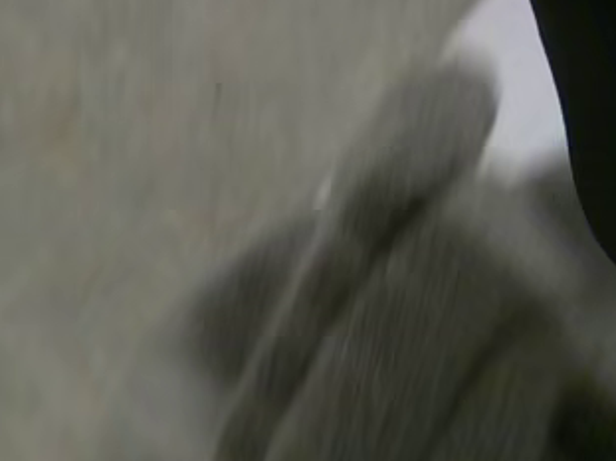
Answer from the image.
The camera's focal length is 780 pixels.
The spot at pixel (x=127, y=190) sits 20 inches from the camera.
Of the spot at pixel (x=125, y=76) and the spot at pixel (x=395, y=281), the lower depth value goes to the spot at pixel (x=395, y=281).
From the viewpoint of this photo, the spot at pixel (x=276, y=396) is 8 inches away.
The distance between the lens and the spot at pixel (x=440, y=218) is 9 inches.
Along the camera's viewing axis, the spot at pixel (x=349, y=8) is 21 inches out.
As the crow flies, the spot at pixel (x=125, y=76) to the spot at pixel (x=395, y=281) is 14 inches.
